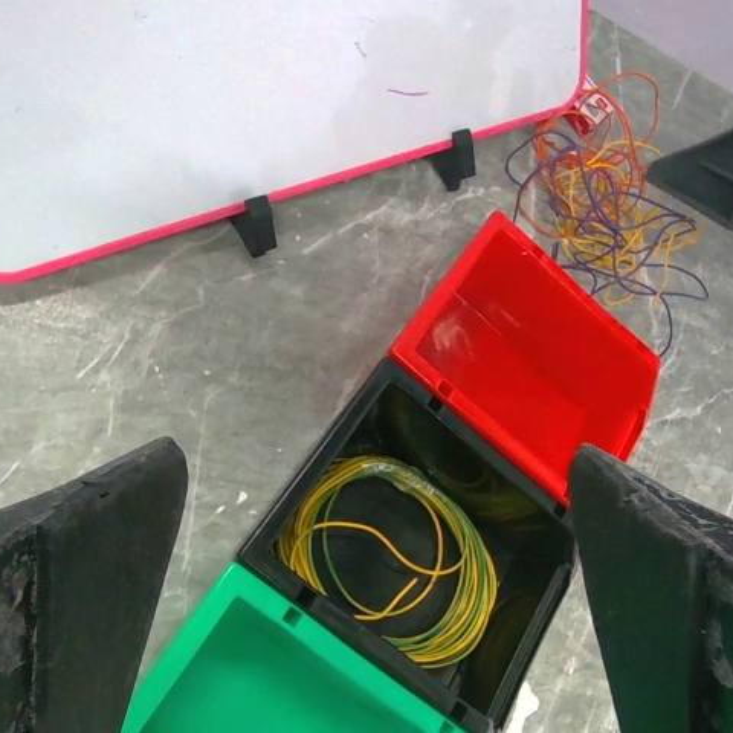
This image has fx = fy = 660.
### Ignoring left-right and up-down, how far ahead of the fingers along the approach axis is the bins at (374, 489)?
4.3 in

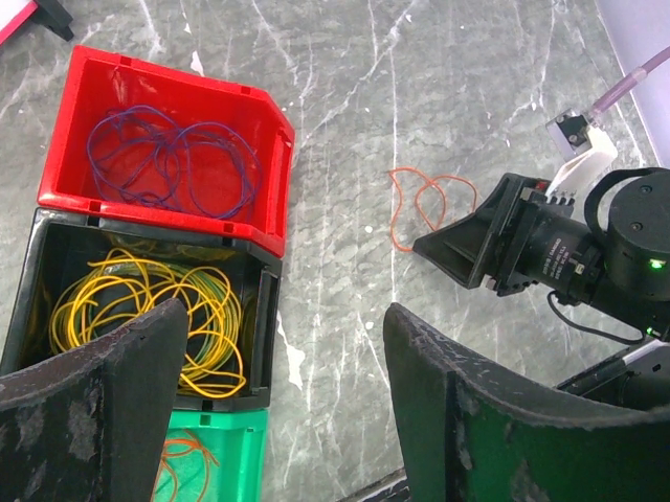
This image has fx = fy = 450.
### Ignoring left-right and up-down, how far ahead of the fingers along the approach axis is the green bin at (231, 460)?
0.6 in

